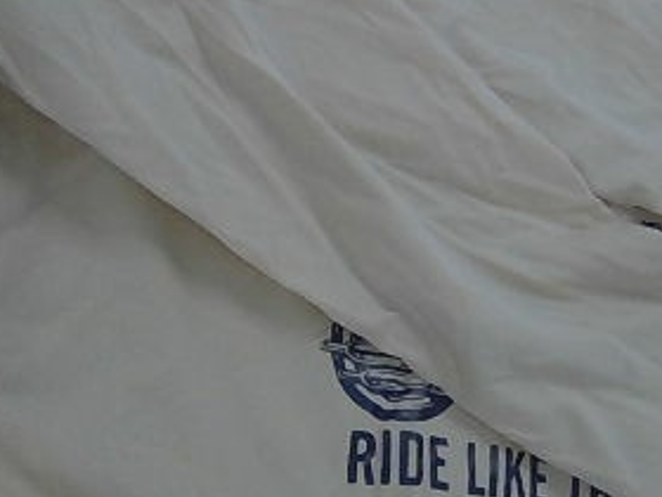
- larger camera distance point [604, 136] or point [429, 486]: point [604, 136]
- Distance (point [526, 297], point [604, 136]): 2.8 inches
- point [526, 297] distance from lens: 14.7 inches
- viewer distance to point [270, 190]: 13.6 inches
